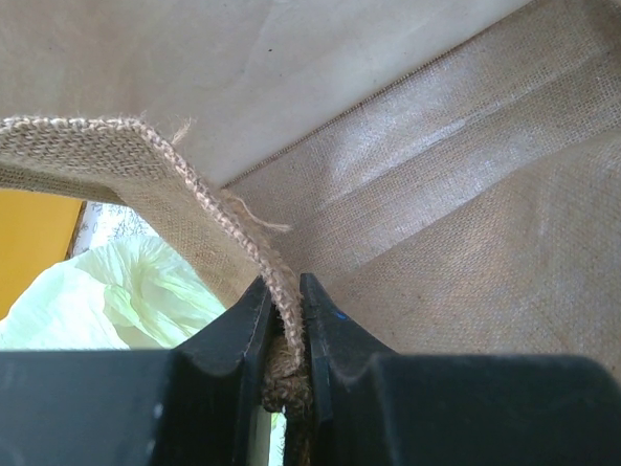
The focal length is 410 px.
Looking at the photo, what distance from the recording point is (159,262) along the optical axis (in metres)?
0.31

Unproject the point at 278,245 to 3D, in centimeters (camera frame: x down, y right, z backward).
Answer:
(1.0, -2.6, -33.3)

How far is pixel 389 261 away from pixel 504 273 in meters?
0.08

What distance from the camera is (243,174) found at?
1.120 feet

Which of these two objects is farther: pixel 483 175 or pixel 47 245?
pixel 47 245

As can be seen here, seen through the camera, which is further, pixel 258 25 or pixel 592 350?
pixel 592 350

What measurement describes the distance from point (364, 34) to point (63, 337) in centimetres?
25.7

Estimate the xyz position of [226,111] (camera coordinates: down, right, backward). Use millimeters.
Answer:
(-78, -54, -262)

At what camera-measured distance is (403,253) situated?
30.3 cm

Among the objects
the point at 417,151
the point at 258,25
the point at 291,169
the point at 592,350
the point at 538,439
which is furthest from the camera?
the point at 291,169

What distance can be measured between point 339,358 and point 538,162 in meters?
0.26

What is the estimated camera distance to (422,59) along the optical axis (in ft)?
0.96

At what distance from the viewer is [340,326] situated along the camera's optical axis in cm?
9.3

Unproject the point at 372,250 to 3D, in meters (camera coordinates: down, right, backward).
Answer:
(0.013, 0.046, -0.310)

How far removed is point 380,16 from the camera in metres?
0.25

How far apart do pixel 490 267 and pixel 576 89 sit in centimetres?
13.1

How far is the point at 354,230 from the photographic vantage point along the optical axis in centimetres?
31.6

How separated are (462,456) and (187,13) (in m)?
0.22

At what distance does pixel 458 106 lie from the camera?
298 mm

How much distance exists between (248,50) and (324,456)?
0.712ft

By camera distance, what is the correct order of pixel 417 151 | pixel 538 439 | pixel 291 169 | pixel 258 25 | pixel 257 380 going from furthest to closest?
1. pixel 291 169
2. pixel 417 151
3. pixel 258 25
4. pixel 257 380
5. pixel 538 439

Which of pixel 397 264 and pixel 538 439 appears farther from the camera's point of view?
pixel 397 264

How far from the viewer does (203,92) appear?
24.2 cm
